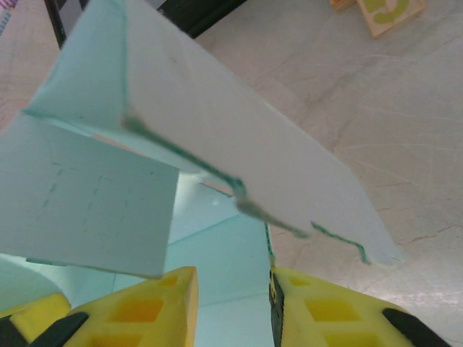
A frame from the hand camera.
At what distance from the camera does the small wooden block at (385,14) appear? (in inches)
The camera is 6.8 in from the small wooden block at (385,14).
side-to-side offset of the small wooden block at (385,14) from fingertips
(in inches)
Maybe 3.7 in to the right.
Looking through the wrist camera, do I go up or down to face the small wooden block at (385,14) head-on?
The answer is up.
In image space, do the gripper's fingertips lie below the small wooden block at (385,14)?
Yes.
